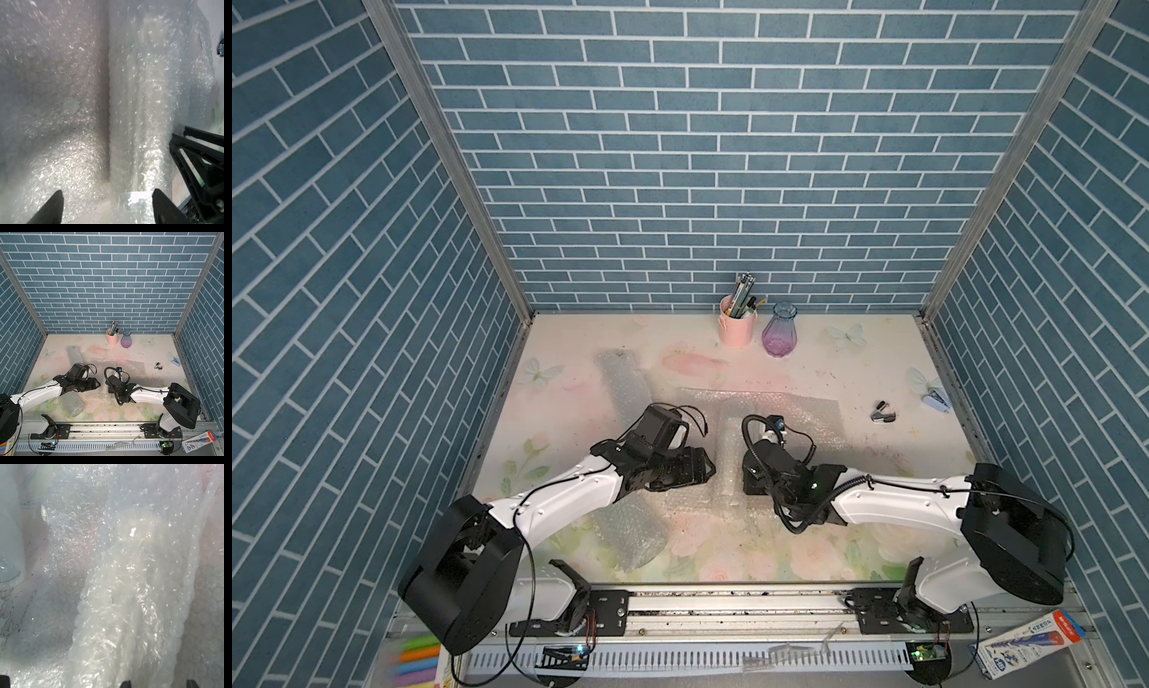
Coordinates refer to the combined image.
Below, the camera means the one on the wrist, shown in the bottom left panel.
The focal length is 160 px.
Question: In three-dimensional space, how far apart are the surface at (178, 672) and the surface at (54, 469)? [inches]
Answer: 13.1 in

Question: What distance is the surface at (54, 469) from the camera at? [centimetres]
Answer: 31.5 cm

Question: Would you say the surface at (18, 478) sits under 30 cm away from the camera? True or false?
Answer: False

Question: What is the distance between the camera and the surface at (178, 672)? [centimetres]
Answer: 12.3 cm

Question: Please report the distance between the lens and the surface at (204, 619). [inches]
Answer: 4.9 in

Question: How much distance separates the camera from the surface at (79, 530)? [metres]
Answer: 0.242 m

